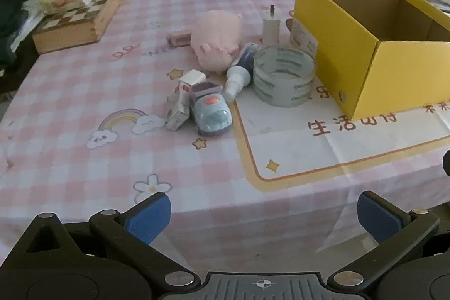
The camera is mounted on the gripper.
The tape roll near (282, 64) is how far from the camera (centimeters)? around 41.3 centimeters
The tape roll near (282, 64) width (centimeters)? around 7.6 centimeters
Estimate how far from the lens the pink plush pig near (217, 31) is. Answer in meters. around 0.378 meters
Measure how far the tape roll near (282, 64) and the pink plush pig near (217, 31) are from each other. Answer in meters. around 0.104 meters
